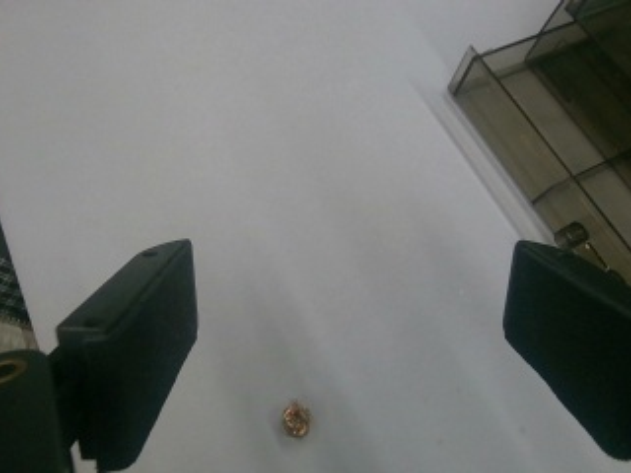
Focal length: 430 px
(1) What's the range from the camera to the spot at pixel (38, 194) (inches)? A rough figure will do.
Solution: 8 in.
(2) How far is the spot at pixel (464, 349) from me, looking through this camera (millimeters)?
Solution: 186 mm.
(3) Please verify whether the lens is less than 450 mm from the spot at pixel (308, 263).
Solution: Yep.
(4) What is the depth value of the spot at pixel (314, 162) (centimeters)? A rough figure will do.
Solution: 21 cm.
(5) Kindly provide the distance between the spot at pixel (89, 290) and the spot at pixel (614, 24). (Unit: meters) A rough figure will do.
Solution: 0.27 m.
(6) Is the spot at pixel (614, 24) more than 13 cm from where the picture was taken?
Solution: Yep.
